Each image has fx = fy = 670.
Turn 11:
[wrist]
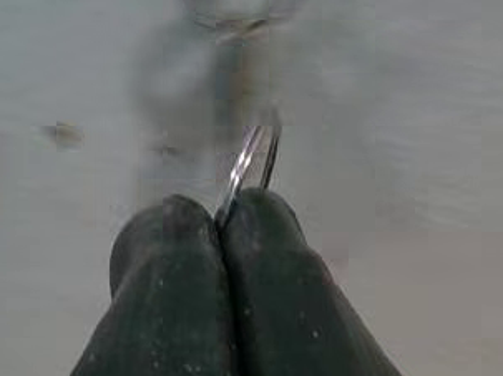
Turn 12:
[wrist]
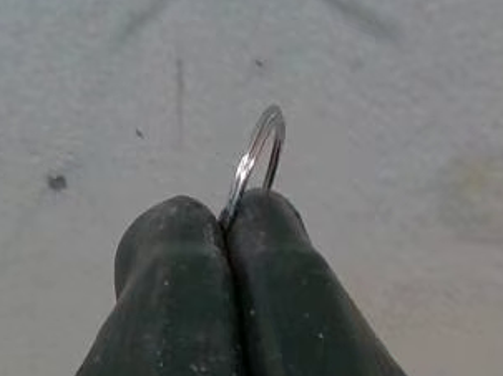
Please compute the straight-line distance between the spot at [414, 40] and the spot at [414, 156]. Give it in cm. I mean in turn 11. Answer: Best guess: 3.1 centimetres.
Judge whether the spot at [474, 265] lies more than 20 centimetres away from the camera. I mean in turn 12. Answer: yes
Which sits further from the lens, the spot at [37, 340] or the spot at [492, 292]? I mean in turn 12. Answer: That would be the spot at [37, 340].
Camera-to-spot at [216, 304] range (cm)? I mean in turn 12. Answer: 7.0 centimetres or so.
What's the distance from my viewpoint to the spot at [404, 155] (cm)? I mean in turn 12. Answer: Around 22.4 centimetres.
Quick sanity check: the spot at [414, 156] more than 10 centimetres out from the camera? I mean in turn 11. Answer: yes
